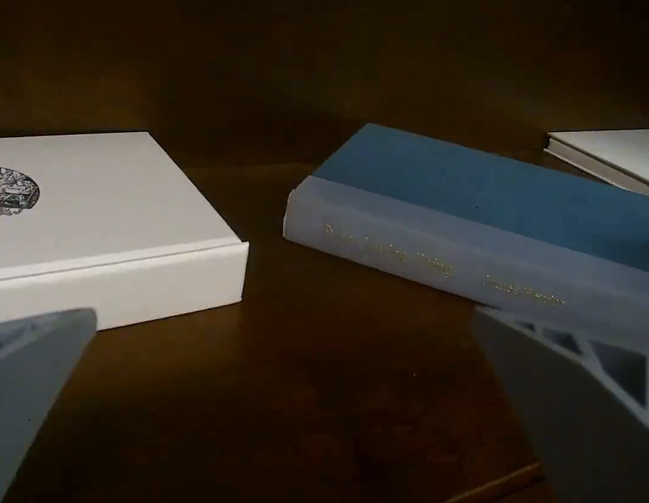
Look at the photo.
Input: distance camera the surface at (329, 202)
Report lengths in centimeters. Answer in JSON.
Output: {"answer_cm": 32.7}
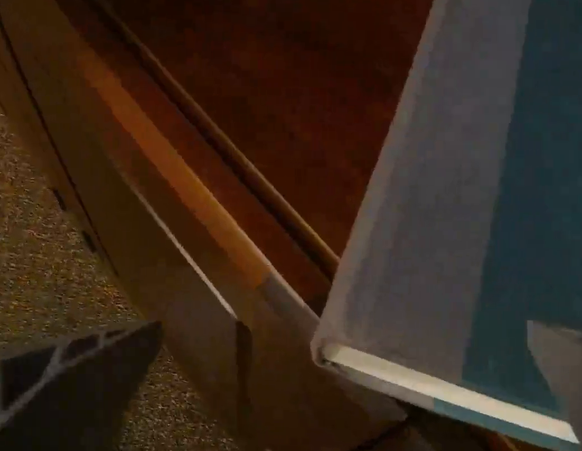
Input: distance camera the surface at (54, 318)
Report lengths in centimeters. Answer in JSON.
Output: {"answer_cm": 92.4}
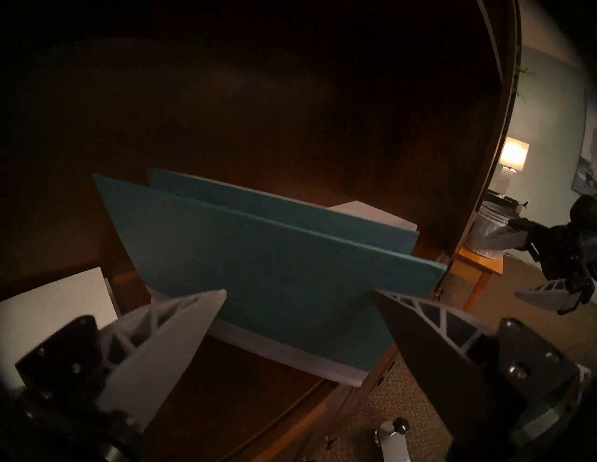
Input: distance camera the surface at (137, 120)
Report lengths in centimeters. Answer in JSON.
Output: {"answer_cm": 24.4}
